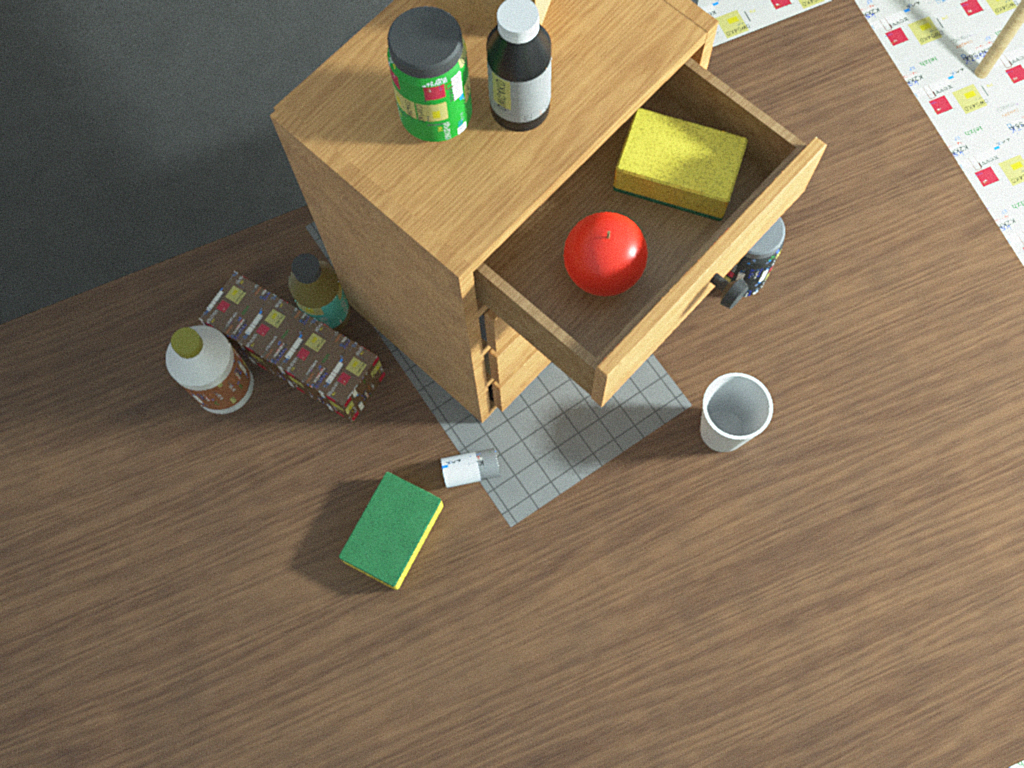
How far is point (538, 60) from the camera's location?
0.81 meters

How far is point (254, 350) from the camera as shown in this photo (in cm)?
120.8

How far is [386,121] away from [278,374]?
436 mm

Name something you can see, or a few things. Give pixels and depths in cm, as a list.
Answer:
- box [295,346]: 120.9 cm

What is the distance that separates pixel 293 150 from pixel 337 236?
0.465ft

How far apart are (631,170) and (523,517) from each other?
43.7 cm

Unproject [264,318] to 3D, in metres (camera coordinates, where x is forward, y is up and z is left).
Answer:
(1.220, 0.073, 0.277)

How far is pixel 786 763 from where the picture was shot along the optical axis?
112.8 centimetres

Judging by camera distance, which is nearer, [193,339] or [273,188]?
[193,339]

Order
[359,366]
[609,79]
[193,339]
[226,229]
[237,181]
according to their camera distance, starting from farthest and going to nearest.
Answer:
[226,229]
[237,181]
[359,366]
[193,339]
[609,79]

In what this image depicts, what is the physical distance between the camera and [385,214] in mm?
873

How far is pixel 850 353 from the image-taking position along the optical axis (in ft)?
4.15

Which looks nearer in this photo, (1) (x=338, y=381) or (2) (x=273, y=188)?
(1) (x=338, y=381)

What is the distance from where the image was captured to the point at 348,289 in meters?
1.23

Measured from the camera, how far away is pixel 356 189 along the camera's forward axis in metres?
0.88

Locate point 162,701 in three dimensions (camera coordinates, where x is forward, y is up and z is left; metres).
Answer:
(1.159, -0.337, 0.371)

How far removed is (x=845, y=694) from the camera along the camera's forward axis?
3.767 ft

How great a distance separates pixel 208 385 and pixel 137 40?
559 mm
